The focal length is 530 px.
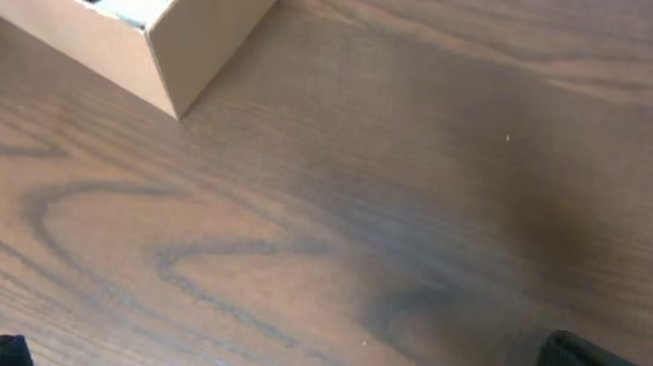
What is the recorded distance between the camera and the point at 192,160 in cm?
36.2

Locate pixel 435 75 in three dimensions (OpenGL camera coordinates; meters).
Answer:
(0.081, 0.081, -0.405)

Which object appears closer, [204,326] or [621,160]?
[204,326]

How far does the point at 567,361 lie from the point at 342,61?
33.9 centimetres

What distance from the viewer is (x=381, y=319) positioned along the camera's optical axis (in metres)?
0.33

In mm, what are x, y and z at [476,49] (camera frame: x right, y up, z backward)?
(114, 103, -416)

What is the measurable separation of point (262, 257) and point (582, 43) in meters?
0.30

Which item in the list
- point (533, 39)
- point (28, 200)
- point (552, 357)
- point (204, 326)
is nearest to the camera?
point (552, 357)

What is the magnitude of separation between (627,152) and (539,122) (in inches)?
2.46

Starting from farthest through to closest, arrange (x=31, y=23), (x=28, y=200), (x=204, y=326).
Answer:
(x=31, y=23) > (x=28, y=200) > (x=204, y=326)

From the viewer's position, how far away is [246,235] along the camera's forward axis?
13.51 inches

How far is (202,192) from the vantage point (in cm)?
35.2

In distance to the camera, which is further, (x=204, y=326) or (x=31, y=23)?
(x=31, y=23)

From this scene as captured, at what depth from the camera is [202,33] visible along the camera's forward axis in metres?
0.34

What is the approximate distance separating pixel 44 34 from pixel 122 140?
0.10 meters

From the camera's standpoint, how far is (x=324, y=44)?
1.341ft

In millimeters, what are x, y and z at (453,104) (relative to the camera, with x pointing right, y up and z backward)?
(92, 57, -395)

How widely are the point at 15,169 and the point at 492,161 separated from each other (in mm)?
332

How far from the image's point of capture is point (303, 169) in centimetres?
36.5

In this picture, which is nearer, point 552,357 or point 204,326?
point 552,357

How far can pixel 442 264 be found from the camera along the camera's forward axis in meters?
0.35

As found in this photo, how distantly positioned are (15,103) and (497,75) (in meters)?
0.36

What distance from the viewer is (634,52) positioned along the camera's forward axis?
1.397 feet
